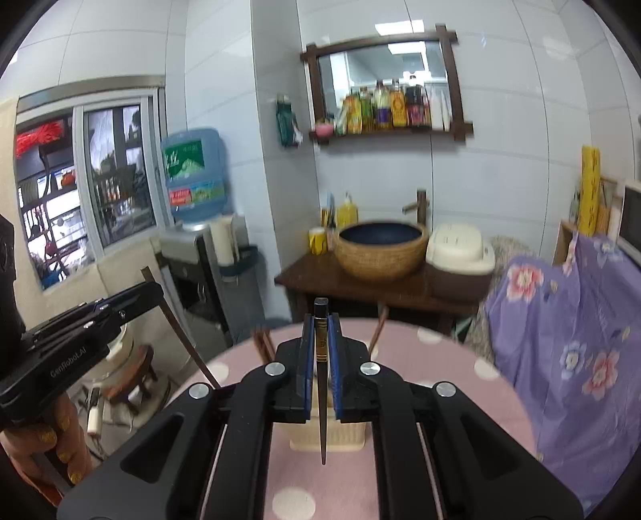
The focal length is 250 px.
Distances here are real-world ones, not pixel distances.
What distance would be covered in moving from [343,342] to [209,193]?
37.75 inches

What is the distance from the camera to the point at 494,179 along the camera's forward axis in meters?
0.86

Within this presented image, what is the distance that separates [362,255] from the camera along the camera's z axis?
0.83 metres

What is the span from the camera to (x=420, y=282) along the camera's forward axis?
839 mm

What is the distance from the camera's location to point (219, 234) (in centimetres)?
84.5

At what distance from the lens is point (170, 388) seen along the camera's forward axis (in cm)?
63.4

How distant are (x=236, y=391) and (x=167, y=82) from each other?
1.42 meters

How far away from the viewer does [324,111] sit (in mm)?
1072

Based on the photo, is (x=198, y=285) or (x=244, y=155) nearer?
(x=244, y=155)

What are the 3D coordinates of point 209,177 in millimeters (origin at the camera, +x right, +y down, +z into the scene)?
(-441, -324, 870)

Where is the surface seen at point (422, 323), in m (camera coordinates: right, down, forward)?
(0.378, 0.239, 0.842)

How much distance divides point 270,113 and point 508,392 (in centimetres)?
120.2

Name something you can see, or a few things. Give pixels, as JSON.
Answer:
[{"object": "aluminium-framed window", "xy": [80, 184]}]

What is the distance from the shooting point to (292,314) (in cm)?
117.0

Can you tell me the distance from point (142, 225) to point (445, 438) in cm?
129.5

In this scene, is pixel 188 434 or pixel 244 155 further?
pixel 244 155

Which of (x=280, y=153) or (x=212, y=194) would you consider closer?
(x=212, y=194)

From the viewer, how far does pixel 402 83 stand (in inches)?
32.97
